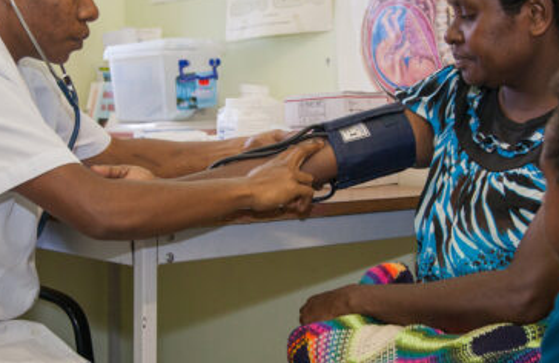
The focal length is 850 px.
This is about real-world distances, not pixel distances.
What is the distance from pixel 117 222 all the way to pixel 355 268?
1.08 meters

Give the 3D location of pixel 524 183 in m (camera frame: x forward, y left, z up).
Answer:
(1.21, -0.34, 0.00)

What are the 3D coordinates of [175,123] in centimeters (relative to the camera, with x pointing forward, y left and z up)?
(225, 28, 15)

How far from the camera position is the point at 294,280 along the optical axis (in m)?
2.27

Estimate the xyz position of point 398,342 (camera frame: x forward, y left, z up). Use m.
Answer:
(1.14, -0.15, -0.21)

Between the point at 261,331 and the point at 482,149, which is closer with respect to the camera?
the point at 482,149

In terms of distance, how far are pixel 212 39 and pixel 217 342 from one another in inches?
34.5

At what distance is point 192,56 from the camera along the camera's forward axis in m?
2.26

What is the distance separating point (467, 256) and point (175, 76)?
1165 millimetres

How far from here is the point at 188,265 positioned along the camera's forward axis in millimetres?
2581

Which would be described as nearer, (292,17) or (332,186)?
(332,186)

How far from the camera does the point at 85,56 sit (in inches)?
107

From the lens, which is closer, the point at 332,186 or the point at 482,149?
the point at 482,149

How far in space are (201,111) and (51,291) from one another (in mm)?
874

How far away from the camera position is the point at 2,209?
1.29 meters

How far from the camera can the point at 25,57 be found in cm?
147

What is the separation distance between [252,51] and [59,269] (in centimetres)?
94

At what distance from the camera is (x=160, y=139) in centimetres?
196

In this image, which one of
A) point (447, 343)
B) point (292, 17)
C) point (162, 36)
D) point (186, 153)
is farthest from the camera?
point (162, 36)

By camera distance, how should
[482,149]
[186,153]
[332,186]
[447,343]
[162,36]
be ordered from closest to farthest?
1. [447,343]
2. [482,149]
3. [332,186]
4. [186,153]
5. [162,36]

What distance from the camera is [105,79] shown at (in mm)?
2632

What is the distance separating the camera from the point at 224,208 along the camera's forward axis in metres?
1.28

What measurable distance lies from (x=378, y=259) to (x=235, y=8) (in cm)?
81
